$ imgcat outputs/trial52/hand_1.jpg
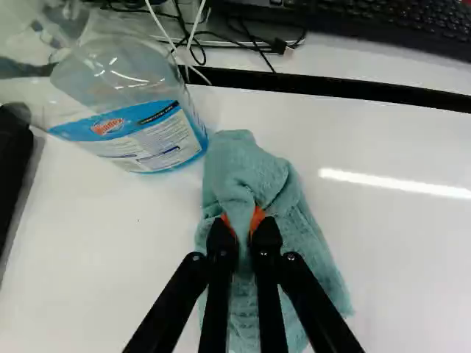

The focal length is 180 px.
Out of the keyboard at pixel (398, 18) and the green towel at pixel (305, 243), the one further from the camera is the keyboard.
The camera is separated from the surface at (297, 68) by 25.0 centimetres.
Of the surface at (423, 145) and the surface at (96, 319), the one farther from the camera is the surface at (423, 145).
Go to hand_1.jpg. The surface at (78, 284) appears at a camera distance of 20.1 centimetres.
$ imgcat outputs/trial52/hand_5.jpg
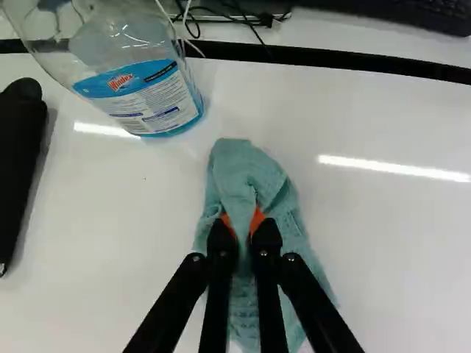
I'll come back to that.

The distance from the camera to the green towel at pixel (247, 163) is 15.6 centimetres.
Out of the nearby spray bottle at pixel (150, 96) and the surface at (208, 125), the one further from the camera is the surface at (208, 125).
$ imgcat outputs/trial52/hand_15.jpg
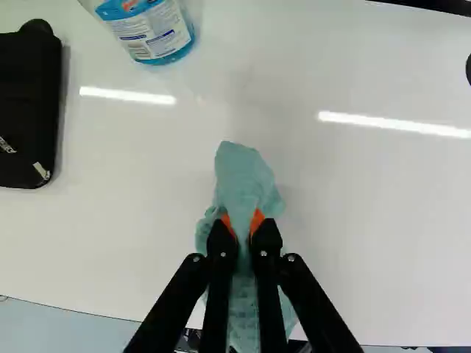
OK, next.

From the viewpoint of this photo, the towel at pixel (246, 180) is 14.4 centimetres away.
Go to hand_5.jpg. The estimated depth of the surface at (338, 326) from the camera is 8.3 centimetres.
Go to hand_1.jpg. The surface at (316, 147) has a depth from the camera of 22.9 centimetres.
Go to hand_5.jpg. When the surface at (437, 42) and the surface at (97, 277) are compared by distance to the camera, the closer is the surface at (97, 277).
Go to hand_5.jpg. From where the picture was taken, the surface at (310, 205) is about 23.5 centimetres away.
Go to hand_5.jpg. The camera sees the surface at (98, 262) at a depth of 23.1 centimetres.
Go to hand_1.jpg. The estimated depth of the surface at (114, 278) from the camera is 20.1 centimetres.
